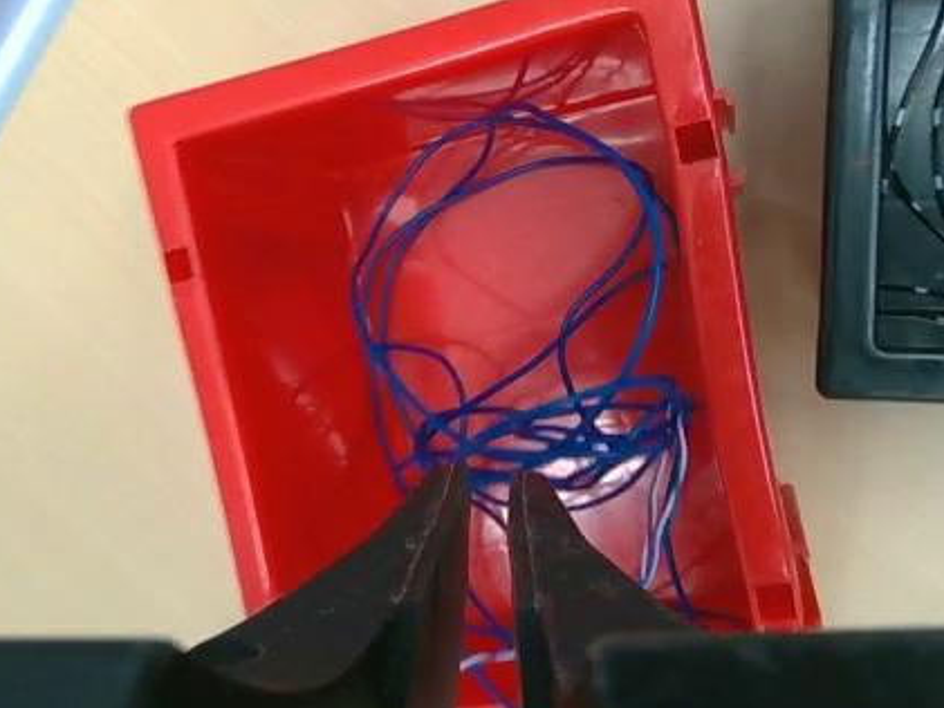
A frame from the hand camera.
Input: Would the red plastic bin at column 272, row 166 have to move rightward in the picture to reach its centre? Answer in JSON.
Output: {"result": "yes"}
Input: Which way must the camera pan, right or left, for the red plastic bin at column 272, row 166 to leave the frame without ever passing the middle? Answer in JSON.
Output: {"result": "right"}
